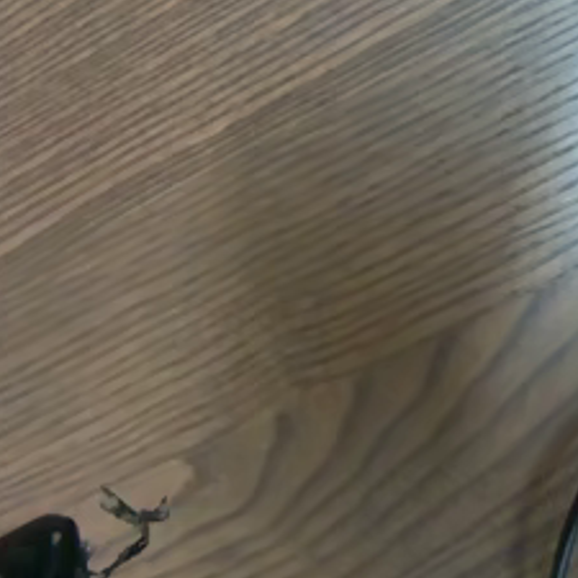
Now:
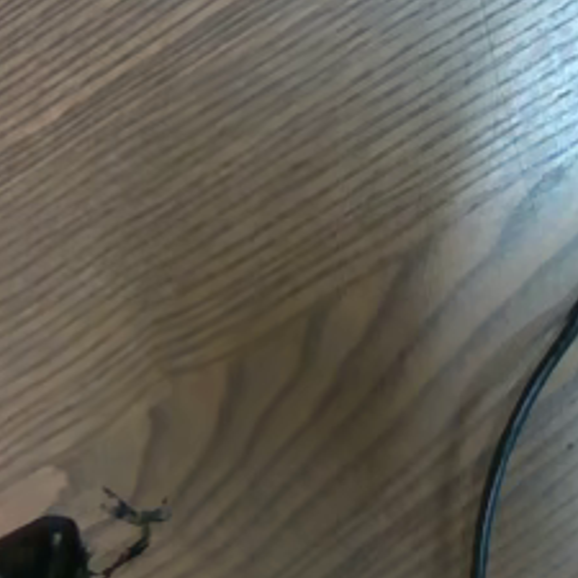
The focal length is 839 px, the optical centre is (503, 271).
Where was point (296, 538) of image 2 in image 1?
[403, 554]
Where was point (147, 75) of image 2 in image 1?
[308, 97]
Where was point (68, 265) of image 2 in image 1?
[216, 270]
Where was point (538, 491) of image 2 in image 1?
out of view
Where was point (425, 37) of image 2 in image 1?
[577, 79]
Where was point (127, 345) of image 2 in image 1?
[262, 351]
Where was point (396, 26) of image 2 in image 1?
[550, 67]
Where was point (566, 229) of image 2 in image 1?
out of view
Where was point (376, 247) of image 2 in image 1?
[509, 280]
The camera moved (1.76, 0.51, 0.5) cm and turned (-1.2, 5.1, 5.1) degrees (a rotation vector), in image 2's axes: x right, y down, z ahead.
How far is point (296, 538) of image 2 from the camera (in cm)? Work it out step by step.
Same point in image 1: (403, 554)
Lens distortion: small
Without the rotation = (403, 554) rotated by (1.2, -5.1, -5.1) degrees = (352, 549)
Shift in x = 352 - 296 = 56 px
Pixels from centre = 352 - 503 = -151 px
Depth = (focal length * move right - pixels from centre * move ahead) / shift = (839 * 1.76 - (-151) * 0.5) / 56 = (1476.64 - (-75.5)) / 56 = 1552.14 / 56 = 27.7 cm
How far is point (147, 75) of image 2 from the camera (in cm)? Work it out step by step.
Same point in image 1: (308, 97)
Lens distortion: small
Without the rotation = (308, 97) rotated by (1.2, -5.1, -5.1) degrees = (210, 96)
Shift in x = 210 - 147 = 63 px
Pixels from centre = 210 - 503 = -293 px
Depth = (focal length * move right - pixels from centre * move ahead) / shift = (839 * 1.76 - (-293) * 0.5) / 63 = (1476.64 - (-146.5)) / 63 = 1623.14 / 63 = 25.8 cm
